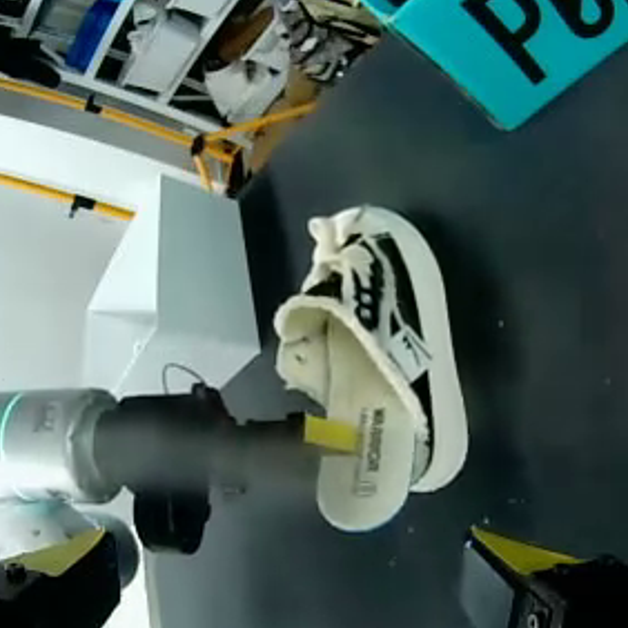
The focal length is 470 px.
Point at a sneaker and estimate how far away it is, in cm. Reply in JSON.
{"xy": [366, 337], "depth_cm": 31.2}
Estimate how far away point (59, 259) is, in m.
1.744
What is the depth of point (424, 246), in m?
0.377
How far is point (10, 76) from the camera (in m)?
1.484
